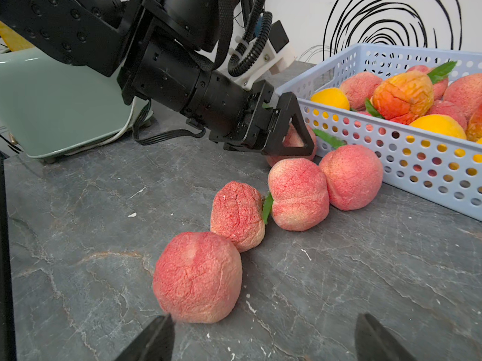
(1) If the green leaf at (439, 73) were knocked straight sideways toward the farther of the photo's left and right edges, which edge would it head for, left or right?
Solution: left
(2) If something struck the green leaf at (439, 73) on its right as seen in the photo, would the green leaf at (439, 73) move toward the edge or the middle of the frame?
Solution: the middle
